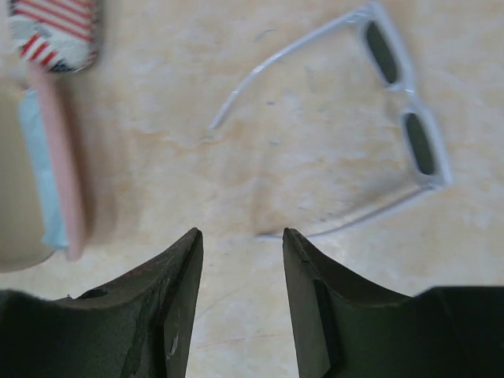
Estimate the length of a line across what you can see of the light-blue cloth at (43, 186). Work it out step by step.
Actual size ≈ 13.7 cm
Edge pixels: (25, 97), (56, 249)
Size in the image = √((56 - 25)² + (249 - 97)²) = 155 px
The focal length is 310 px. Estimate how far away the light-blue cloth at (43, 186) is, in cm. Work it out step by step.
Distance = focal length · actual size / size in the image = 310 · 13.7 / 155 = 27.4 cm
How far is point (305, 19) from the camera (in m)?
0.258
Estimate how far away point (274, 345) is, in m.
0.273
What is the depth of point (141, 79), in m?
0.269
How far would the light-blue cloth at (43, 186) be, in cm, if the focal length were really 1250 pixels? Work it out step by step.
Distance = focal length · actual size / size in the image = 1250 · 13.7 / 155 = 110.5 cm
